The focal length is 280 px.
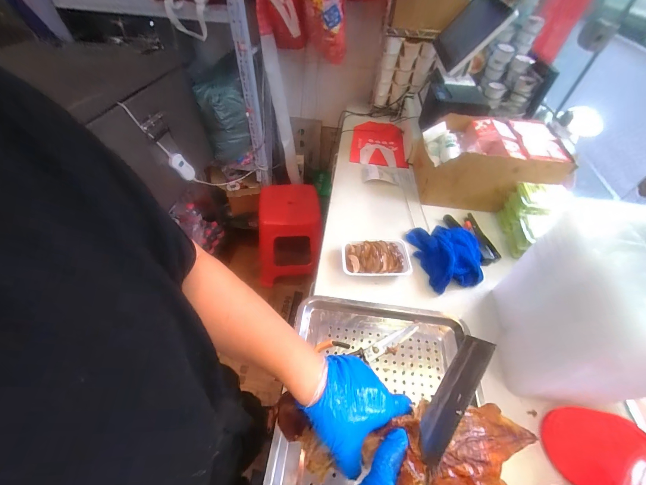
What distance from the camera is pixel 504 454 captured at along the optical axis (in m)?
0.289

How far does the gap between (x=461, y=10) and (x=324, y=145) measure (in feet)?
2.859

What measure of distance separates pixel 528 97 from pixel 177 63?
129.2 cm

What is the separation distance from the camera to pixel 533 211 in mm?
679

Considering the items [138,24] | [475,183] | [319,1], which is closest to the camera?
[475,183]

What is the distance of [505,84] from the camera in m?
0.852

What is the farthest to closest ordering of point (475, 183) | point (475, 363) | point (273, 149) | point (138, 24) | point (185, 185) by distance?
1. point (273, 149)
2. point (185, 185)
3. point (138, 24)
4. point (475, 183)
5. point (475, 363)

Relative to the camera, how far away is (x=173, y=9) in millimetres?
1028

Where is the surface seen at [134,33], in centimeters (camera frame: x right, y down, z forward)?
(-77.0, -85.6, 113.3)

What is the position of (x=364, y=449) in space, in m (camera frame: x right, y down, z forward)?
(0.044, 0.219, 0.292)

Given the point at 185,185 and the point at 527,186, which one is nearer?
the point at 527,186

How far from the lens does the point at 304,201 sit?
1309 mm

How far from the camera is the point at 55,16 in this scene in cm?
111.2

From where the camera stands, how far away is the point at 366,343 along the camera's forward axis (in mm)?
542

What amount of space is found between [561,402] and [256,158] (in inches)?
53.12

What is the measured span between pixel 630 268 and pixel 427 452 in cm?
35.3

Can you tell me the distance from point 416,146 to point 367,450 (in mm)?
862

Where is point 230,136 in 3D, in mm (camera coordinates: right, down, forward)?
(-418, -478, 1247)

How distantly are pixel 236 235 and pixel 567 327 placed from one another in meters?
1.472

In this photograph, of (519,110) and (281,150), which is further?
(281,150)

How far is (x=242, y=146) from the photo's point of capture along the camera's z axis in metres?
1.303

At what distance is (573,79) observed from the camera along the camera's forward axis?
722mm

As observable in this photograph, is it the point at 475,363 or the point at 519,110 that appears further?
the point at 519,110
